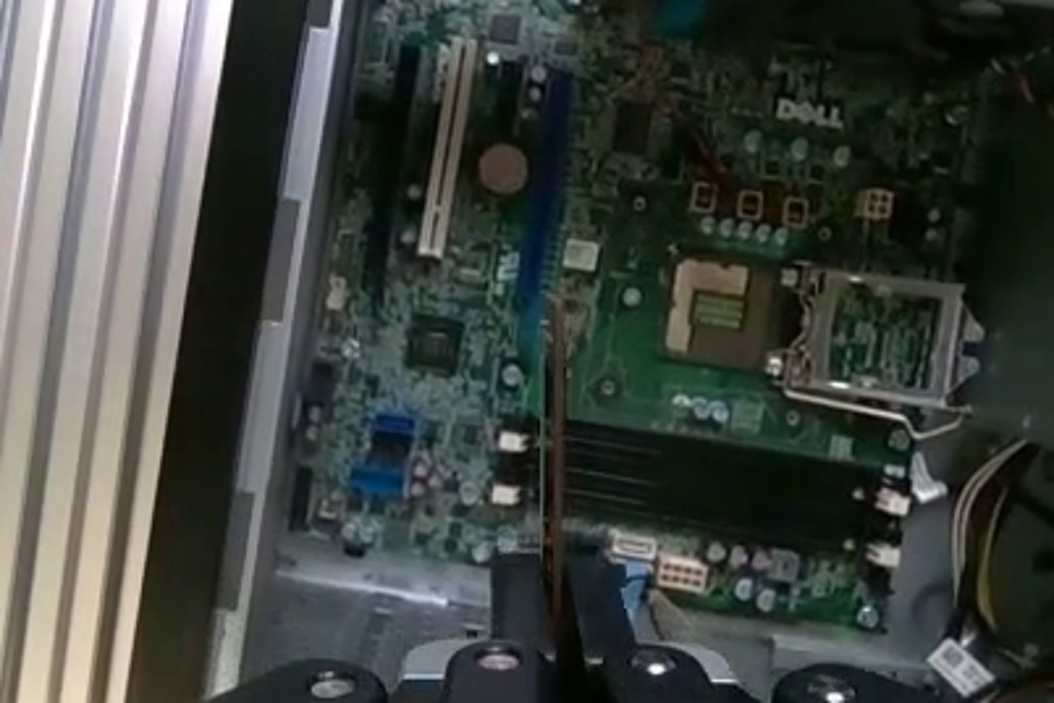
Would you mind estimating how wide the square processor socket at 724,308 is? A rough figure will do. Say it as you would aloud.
forty-four millimetres

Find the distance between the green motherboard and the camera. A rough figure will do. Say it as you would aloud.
four hundred twelve millimetres

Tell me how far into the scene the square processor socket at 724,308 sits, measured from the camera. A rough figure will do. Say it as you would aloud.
four hundred fourteen millimetres

